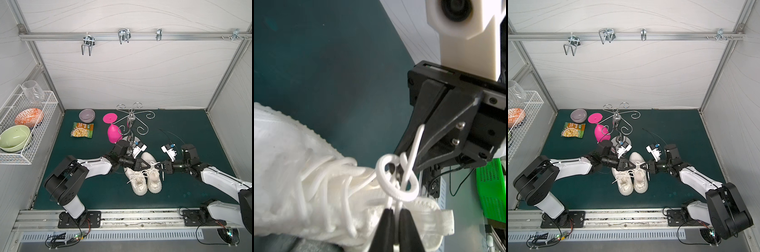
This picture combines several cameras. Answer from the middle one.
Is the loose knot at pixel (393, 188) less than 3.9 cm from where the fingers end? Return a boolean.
True
